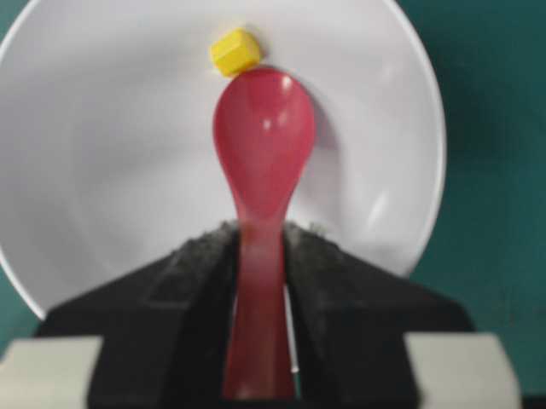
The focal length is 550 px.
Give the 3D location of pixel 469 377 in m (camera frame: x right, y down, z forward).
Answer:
(0.026, 0.021, 0.071)

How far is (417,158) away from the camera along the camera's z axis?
7.25 inches

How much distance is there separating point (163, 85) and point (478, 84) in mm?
135

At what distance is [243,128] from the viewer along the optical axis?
193 millimetres

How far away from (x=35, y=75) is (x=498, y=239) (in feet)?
0.641

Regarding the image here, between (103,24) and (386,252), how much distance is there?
0.426 ft

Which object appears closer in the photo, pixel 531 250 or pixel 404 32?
pixel 404 32

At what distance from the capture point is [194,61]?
8.82 inches

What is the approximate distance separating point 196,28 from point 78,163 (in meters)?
0.069

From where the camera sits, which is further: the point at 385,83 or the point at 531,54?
the point at 531,54

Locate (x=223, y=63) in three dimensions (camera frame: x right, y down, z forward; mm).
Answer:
(-17, -57, 210)

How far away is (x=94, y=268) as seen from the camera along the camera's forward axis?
0.208 m

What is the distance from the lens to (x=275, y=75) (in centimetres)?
20.3

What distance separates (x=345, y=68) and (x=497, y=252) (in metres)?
0.106

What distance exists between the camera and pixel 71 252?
0.203 metres

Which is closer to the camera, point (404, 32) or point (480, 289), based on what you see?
point (404, 32)

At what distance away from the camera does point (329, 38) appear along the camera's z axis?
201mm

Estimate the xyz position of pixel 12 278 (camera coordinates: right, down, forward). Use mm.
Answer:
(-84, 22, 181)

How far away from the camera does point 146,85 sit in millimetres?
223

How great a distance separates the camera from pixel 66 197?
207mm

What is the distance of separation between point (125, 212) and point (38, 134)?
0.048 meters
